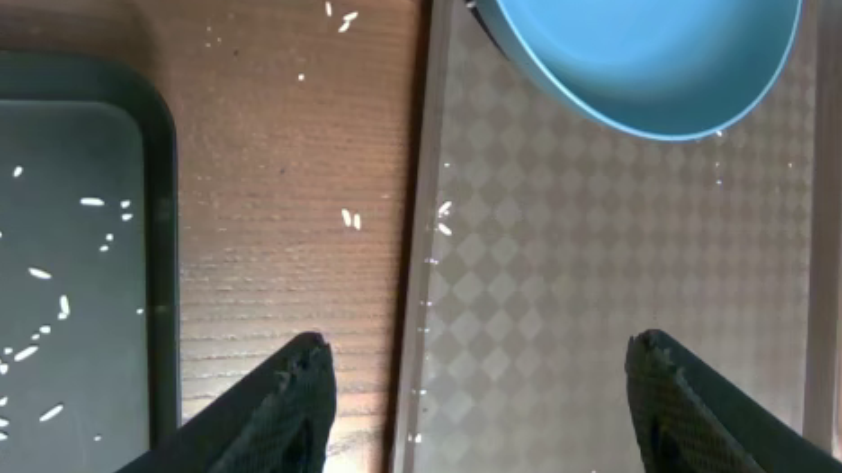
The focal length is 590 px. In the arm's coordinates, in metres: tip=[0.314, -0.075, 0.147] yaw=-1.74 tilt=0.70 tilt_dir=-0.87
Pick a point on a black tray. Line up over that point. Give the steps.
Black tray: pixel (58, 116)
Where the gripper would land: (283, 258)
Gap right in the picture ≈ -0.077 m
Gap up in the picture ≈ 0.051 m
Picture right, in the arm's axes = (cos(yaw), sin(yaw)) = (cos(-1.74), sin(-1.74)) = (-0.168, -0.986)
Picture up, in the arm's axes = (-sin(yaw), cos(yaw)) = (0.986, -0.168)
Move = gap right * picture right + gap up * picture up = -0.077 * (-0.168, -0.986) + 0.051 * (0.986, -0.168) = (0.063, 0.067) m
Target = tip + move = (0.314, -0.075) + (0.063, 0.067) = (0.377, -0.008) m
Length of the move = sqrt(0.063^2 + 0.067^2) = 0.092 m
Lined up to begin with (within 0.02 m)? 0.092 >= 0.02, so no
